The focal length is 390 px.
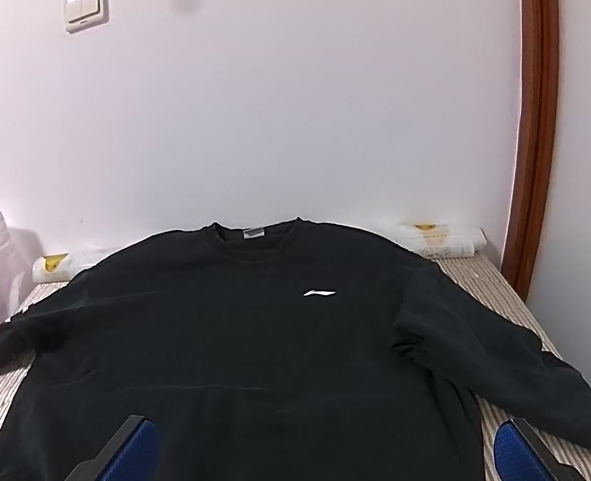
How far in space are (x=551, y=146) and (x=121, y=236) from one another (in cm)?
79.7

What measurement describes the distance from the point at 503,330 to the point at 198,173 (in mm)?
539

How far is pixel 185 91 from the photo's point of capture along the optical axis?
62.0cm

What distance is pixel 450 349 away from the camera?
0.39 m

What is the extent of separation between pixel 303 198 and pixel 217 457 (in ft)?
1.54

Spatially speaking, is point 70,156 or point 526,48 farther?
point 70,156

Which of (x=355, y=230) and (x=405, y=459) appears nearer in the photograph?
(x=405, y=459)

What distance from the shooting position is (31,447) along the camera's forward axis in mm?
318

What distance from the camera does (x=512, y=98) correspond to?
601 millimetres

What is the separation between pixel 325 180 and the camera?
682 millimetres

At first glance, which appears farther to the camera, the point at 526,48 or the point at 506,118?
the point at 506,118

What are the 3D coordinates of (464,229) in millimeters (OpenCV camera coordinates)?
(303, -27, 675)

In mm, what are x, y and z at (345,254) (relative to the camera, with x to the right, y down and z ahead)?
(80, 22, 631)

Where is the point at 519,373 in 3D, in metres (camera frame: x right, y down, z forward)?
(0.238, 0.134, 0.358)

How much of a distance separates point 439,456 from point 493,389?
0.311 ft

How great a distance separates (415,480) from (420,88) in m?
0.57

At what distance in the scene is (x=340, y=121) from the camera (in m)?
0.64

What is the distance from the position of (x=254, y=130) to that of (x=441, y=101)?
0.32 meters

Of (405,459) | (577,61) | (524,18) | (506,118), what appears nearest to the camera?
(405,459)

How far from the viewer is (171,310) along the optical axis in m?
0.55

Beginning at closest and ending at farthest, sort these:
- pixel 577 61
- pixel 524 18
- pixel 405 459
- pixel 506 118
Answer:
1. pixel 405 459
2. pixel 577 61
3. pixel 524 18
4. pixel 506 118

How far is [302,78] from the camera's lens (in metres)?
0.61

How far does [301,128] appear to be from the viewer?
0.65m
